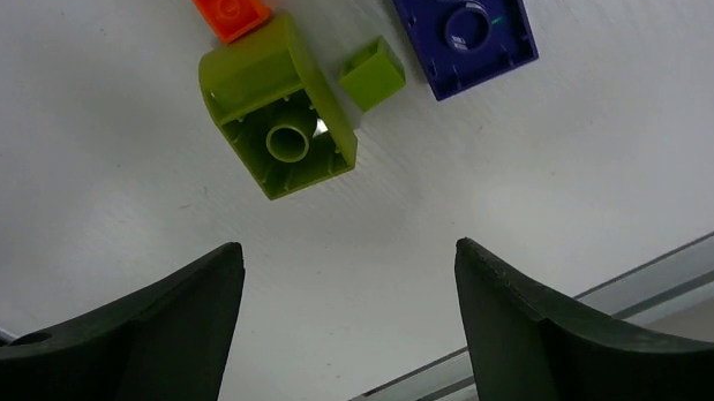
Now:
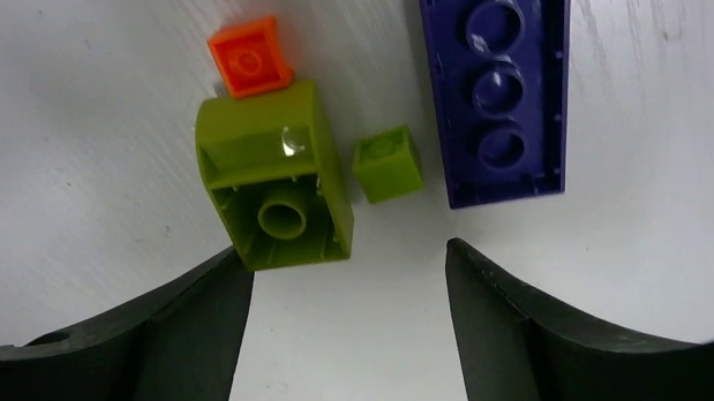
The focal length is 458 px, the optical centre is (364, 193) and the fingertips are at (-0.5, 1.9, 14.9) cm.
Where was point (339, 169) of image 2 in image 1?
[328, 89]
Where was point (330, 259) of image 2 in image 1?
[338, 173]
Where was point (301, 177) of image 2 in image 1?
[292, 95]
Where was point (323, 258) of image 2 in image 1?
[332, 174]
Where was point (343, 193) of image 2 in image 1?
[338, 112]
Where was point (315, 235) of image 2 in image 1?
[321, 153]
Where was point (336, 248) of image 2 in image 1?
[340, 160]
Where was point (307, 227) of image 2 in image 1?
[310, 146]
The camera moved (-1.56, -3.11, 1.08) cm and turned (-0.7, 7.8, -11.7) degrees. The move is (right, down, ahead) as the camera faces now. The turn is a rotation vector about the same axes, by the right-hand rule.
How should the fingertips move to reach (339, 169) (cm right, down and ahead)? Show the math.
Match in image 1: (328, 89)
Lens distortion: small
With the camera's turn undone = (328, 89) rotated by (0.7, -7.8, 11.7) degrees = (288, 70)
Disparity in y = 70 - 169 = -99 px
Pixels from centre = 70 - 193 = -123 px
Depth = (focal length * move down - pixels from centre * move ahead) / disparity = (458 * (-3.11) - (-123) * 1.08) / (-99) = (-1424.38 - (-132.84)) / (-99) = -1291.54 / (-99) = 13.0 cm
Right of the camera = (x - centre x) * depth / focal length = (339 - 364) * 13.0 / 458 = -0.7 cm
Down from the camera = (y - centre y) * depth / focal length = (169 - 193) * 13.0 / 458 = -0.7 cm
From the fingertips = (right, down, depth) - fingertips = (-0.7, -0.7, 13.0) - (-0.5, 1.9, 14.9) = (-0.2, -2.6, -1.9) cm
If I closed now, would that point be between the fingertips? no
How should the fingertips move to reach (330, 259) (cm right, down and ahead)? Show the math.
Match in image 1: (338, 173)
Lens distortion: small
With the camera's turn undone = (338, 173) rotated by (0.7, -7.8, 11.7) degrees = (280, 156)
Disparity in y = 156 - 259 = -103 px
Pixels from centre = 156 - 193 = -37 px
Depth = (focal length * move down - pixels from centre * move ahead) / disparity = (458 * (-3.11) - (-37) * 1.08) / (-103) = (-1424.38 - (-39.96)) / (-103) = -1384.42 / (-103) = 13.4 cm
Right of the camera = (x - centre x) * depth / focal length = (330 - 364) * 13.4 / 458 = -1.0 cm
Down from the camera = (y - centre y) * depth / focal length = (259 - 193) * 13.4 / 458 = 1.9 cm
From the fingertips = (right, down, depth) - fingertips = (-1.0, 1.9, 13.4) - (-0.5, 1.9, 14.9) = (-0.5, 0.0, -1.5) cm
If I closed now, would that point be between the fingertips? maybe
